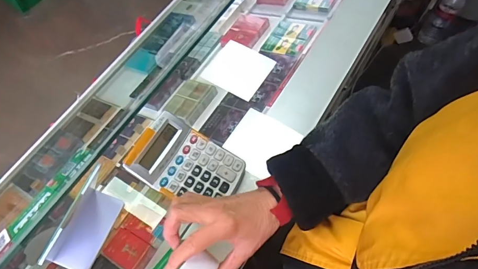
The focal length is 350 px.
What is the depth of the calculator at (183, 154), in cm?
51.4
